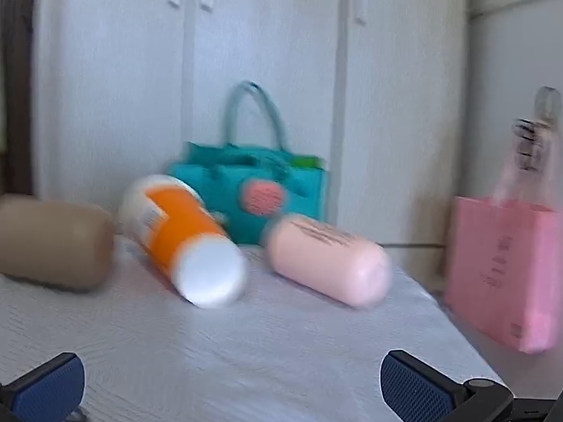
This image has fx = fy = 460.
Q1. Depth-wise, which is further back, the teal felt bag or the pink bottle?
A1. The teal felt bag.

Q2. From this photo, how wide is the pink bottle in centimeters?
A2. ~5.7 centimetres.

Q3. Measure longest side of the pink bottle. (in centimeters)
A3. ~12.6 centimetres.

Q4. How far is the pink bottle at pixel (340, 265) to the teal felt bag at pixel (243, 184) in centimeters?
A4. ~47.8 centimetres.

